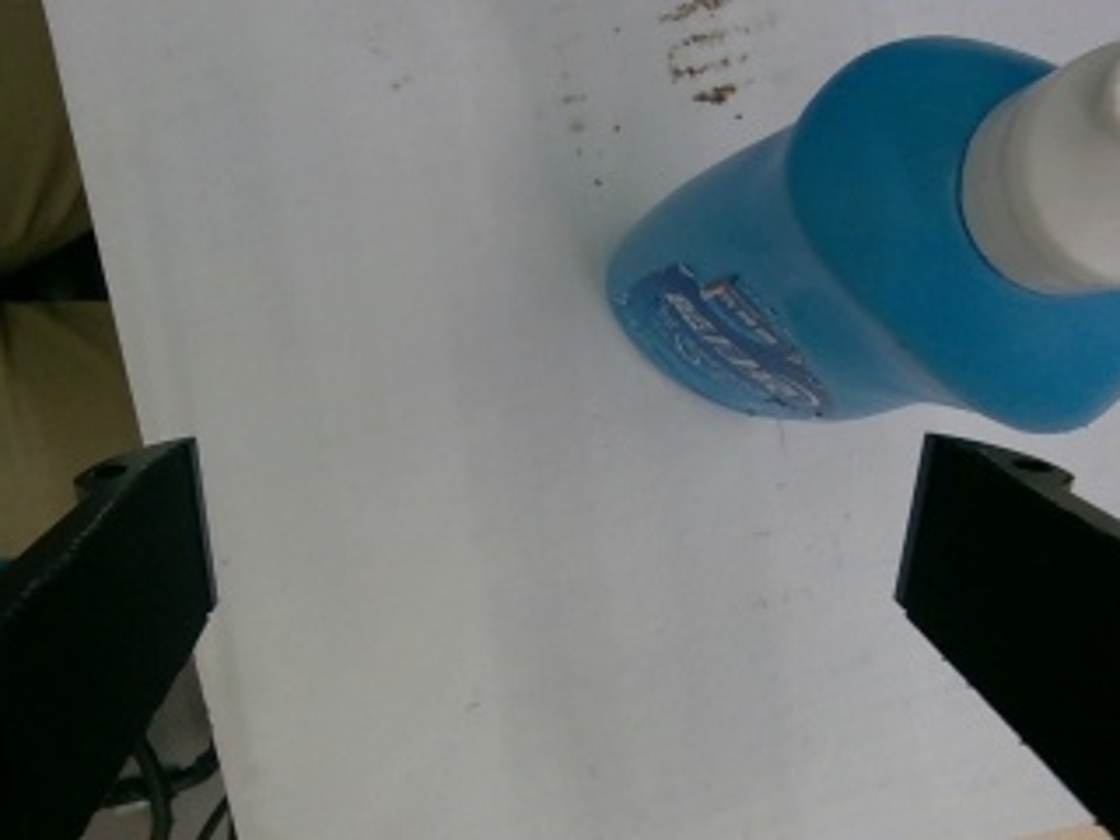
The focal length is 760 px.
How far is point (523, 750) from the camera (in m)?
0.288
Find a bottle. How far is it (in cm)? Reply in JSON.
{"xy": [932, 253], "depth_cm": 12.6}
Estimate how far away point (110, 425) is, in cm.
40.5
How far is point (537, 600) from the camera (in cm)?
28.7
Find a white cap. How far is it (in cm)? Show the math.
Position in the image: (1086, 173)
Edges: (1088, 54), (1088, 288)
Apparent size = 288 - 54 = 234 px
Real size ≈ 3.2 cm
Distance from the camera = focal length × real size / apparent size = 760 × 3.2 / 234 = 10.4 cm
